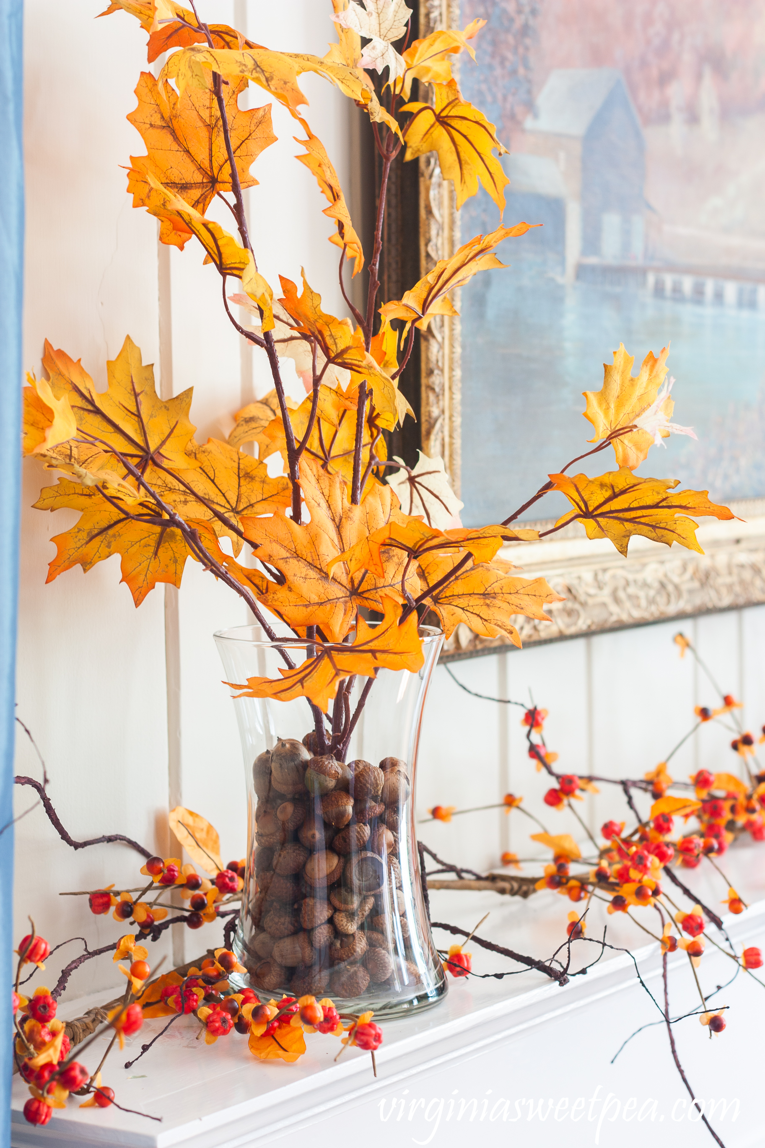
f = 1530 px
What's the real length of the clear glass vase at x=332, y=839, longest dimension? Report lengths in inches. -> roughly 8.6 inches
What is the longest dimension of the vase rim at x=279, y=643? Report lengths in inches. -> roughly 5.6 inches
